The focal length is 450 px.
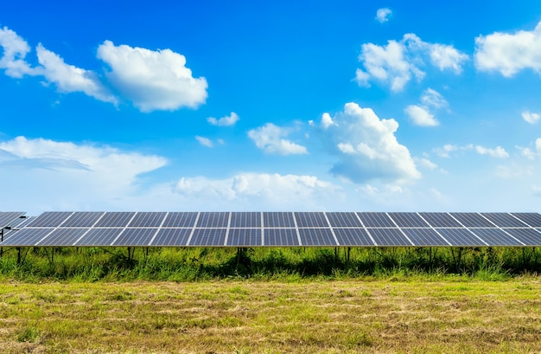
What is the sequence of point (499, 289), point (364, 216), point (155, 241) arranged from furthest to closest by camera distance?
point (364, 216) → point (155, 241) → point (499, 289)

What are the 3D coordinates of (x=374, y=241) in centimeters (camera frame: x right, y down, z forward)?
(400, 249, 1744)

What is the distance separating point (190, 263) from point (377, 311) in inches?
350

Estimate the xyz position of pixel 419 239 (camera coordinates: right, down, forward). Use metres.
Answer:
(5.87, 2.45, 17.88)

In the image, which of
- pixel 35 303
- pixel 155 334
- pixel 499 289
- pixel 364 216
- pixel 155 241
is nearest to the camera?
pixel 155 334

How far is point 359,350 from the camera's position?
8.51 meters

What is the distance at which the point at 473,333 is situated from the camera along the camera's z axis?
9633 mm

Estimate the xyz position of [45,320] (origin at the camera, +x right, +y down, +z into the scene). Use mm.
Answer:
(-5121, 3263, 10320)

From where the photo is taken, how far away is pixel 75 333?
939 centimetres

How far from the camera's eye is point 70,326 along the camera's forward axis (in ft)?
32.2

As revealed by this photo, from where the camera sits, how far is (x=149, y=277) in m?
16.5

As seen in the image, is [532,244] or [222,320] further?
[532,244]

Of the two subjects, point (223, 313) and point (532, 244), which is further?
point (532, 244)

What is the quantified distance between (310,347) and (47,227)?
14.8 m

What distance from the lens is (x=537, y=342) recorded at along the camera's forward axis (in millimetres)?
9156

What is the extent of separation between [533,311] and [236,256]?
10.3m

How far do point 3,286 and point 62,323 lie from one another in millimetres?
6513

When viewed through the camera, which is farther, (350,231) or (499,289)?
(350,231)

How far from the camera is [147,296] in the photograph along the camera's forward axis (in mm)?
12859

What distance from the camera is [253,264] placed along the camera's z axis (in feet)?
57.8

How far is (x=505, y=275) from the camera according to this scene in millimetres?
17359

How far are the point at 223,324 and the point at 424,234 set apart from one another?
11.2 meters

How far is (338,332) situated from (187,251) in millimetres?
12199
